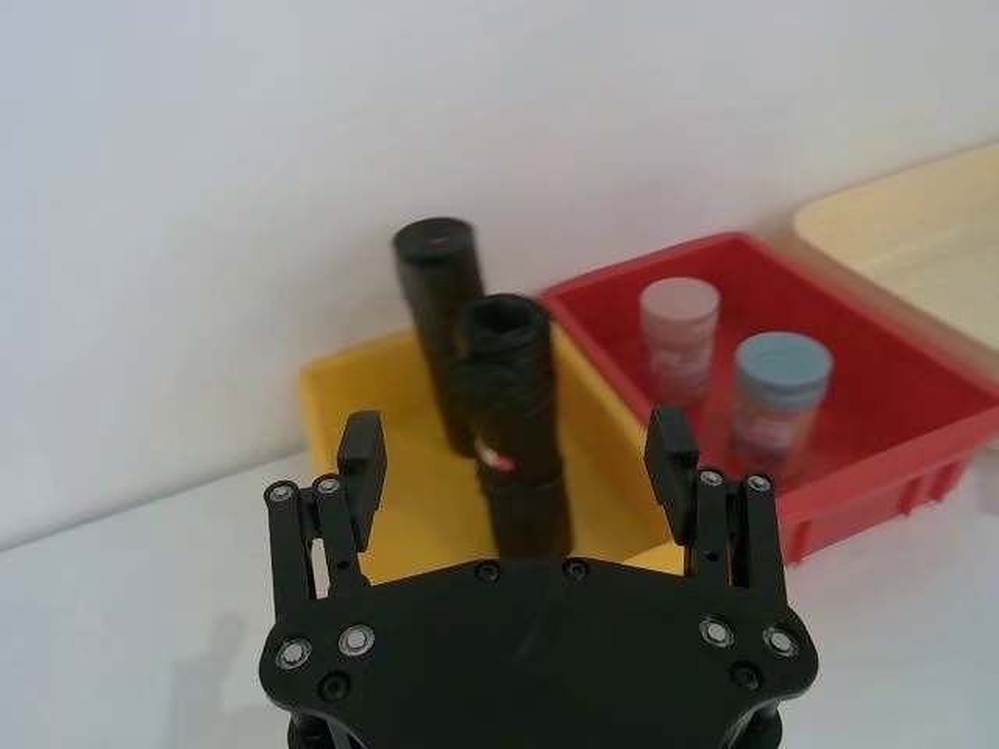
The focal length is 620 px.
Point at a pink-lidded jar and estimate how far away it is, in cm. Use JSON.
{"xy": [678, 305], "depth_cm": 41.8}
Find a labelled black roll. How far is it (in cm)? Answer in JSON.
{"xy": [434, 248], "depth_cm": 34.2}
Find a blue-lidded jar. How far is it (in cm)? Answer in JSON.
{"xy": [782, 367], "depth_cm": 35.4}
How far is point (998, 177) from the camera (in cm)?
56.5
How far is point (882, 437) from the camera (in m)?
0.41
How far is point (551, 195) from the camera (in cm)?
43.2
